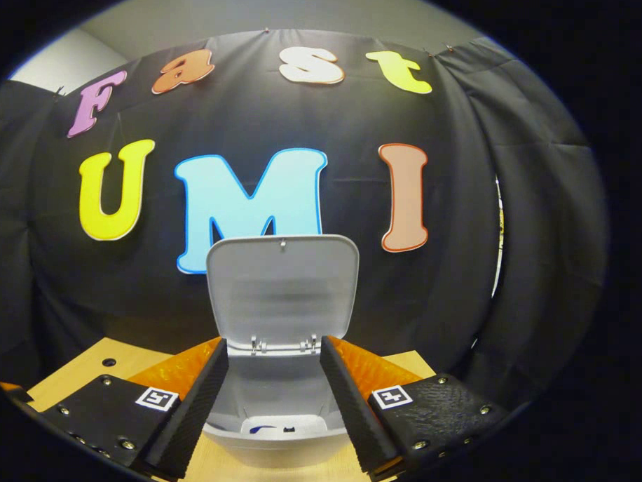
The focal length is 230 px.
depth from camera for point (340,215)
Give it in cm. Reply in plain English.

In camera coordinates, point (340,215) has a depth of 48.0 centimetres.

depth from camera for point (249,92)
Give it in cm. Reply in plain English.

In camera coordinates, point (249,92) has a depth of 42.4 centimetres.

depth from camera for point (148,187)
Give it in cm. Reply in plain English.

In camera coordinates, point (148,187) has a depth of 39.7 centimetres.

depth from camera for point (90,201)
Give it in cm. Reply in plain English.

In camera coordinates, point (90,201) has a depth of 35.3 centimetres.

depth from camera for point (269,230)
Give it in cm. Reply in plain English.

In camera coordinates, point (269,230) has a depth of 43.9 centimetres.

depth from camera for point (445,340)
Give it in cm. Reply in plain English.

In camera coordinates, point (445,340) has a depth of 61.1 centimetres.

